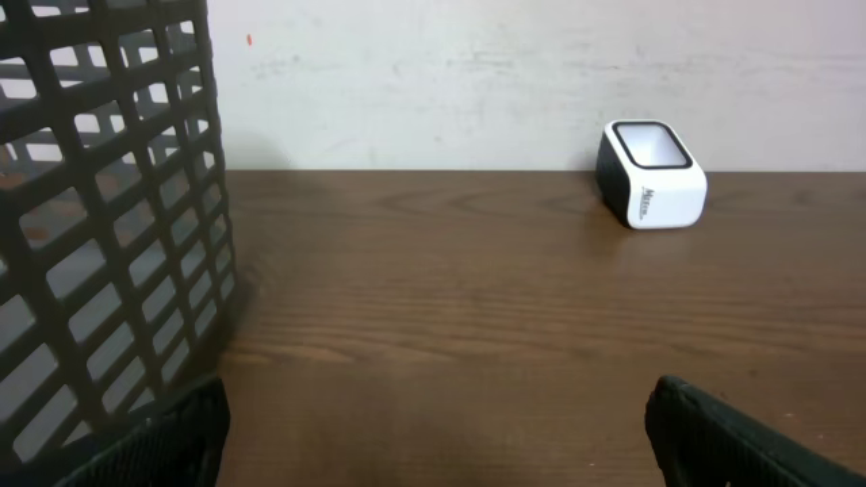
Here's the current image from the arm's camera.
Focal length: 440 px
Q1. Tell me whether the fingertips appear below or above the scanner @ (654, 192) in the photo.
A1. The fingertips appear below the scanner @ (654, 192) in the photo.

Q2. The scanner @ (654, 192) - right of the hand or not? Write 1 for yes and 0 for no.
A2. 1

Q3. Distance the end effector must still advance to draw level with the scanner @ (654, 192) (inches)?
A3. 14.0 in in the pointing direction.

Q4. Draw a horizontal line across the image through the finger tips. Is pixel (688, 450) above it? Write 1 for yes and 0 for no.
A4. 0.

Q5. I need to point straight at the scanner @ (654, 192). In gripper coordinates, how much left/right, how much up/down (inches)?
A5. You'd move 8.8 in to the right and 3.0 in down.

